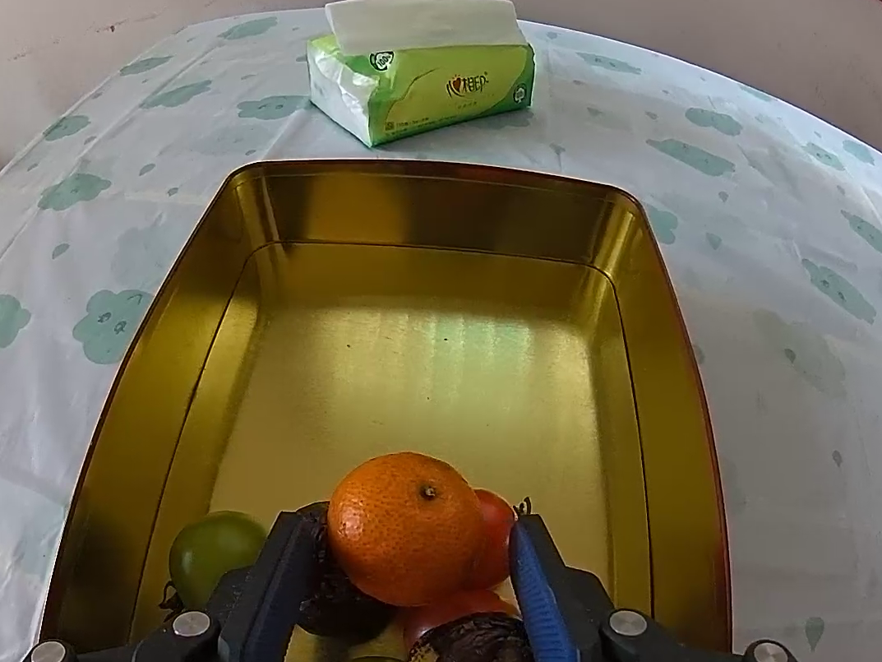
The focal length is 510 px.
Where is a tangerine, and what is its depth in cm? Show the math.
Position in the image: (403, 515)
Edge pixels: (385, 454), (427, 603)
Span in pixels = √((427 - 385)² + (603 - 454)²) = 155 px
Physical span ≈ 3.7 cm
Distance from the camera = focal length · physical span / span in pixels = 510 · 3.7 / 155 = 12.2 cm
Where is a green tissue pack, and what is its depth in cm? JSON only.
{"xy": [412, 62], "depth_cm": 25.4}
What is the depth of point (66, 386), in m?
0.195
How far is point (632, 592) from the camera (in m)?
0.151
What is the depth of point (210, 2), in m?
0.651
